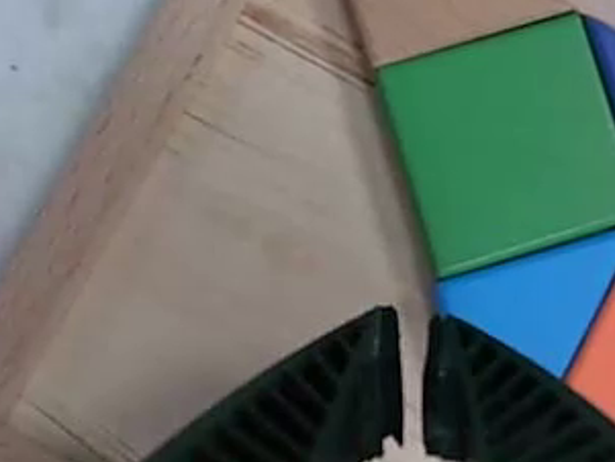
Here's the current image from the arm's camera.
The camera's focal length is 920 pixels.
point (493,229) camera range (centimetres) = 13.9
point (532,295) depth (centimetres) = 13.7
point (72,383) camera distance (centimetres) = 14.9
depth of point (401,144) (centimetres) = 14.2
